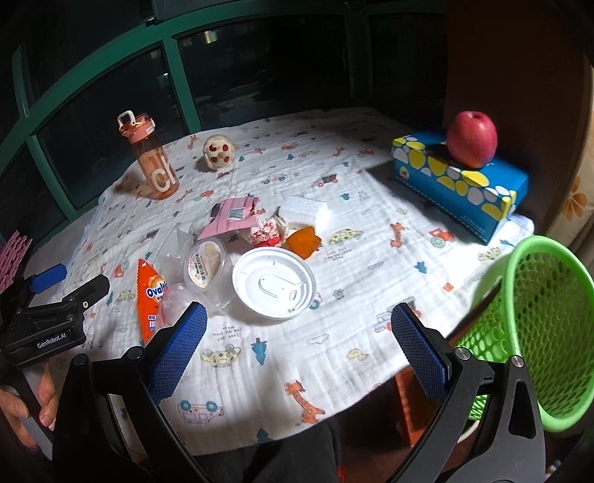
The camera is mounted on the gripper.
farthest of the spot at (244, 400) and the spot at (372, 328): The spot at (372, 328).
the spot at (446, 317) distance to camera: 20 centimeters.
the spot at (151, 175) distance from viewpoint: 43 centimeters.
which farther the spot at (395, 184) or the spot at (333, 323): The spot at (395, 184).
